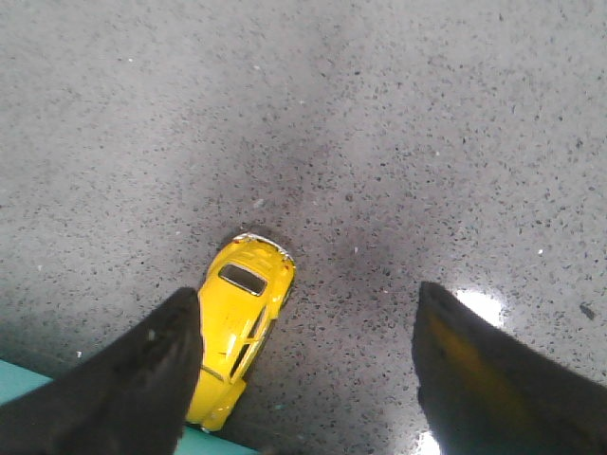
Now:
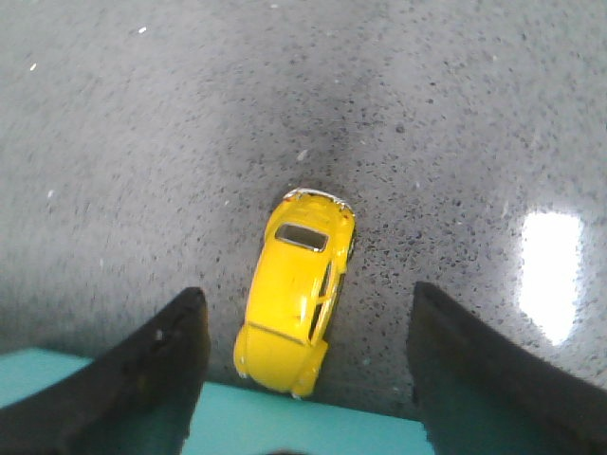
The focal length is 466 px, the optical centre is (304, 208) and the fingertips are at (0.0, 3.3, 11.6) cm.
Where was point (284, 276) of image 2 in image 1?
[219, 313]
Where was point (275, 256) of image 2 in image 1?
[214, 292]
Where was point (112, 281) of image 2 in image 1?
[46, 287]
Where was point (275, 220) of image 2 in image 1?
[221, 258]
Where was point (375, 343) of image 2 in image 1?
[290, 390]
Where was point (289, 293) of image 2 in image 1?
[221, 329]
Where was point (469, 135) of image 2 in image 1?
[407, 215]
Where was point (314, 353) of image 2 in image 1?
[231, 390]
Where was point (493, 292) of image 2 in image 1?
[404, 360]
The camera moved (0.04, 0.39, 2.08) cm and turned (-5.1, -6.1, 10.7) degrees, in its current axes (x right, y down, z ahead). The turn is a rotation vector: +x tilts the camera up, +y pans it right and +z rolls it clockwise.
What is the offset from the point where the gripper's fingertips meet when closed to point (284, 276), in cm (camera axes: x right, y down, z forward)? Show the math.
Match in image 1: (219, 313)
Lens distortion: small
Without the rotation = (219, 313) rotated by (5.1, 6.1, -10.7) degrees = (287, 278)
Parallax in x = 287 - 284 = 3 px, too small to triangulate
Depth ~ 22.3 cm
Right of the camera = (x - centre x) * depth / focal length = (284 - 304) * 22.3 / 466 = -1.0 cm
Down from the camera = (y - centre y) * depth / focal length = (276 - 208) * 22.3 / 466 = 3.3 cm
Offset = (right, down, depth) - fingertips = (-1.0, 3.3, 22.3) - (0.0, 3.3, 11.6) = (-1.0, 0.0, 10.7) cm
Between the fingers? no
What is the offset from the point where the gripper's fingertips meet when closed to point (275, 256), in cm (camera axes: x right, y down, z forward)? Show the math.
Match in image 1: (214, 292)
Lens distortion: small
Without the rotation = (214, 292) rotated by (5.1, 6.1, -10.7) degrees = (278, 259)
Parallax in x = 278 - 275 = 3 px, too small to triangulate
Depth ~ 22.6 cm
Right of the camera = (x - centre x) * depth / focal length = (275 - 304) * 22.6 / 466 = -1.4 cm
Down from the camera = (y - centre y) * depth / focal length = (256 - 208) * 22.6 / 466 = 2.3 cm
Offset = (right, down, depth) - fingertips = (-1.4, 2.3, 22.6) - (0.0, 3.3, 11.6) = (-1.4, -1.0, 11.0) cm
Between the fingers? no
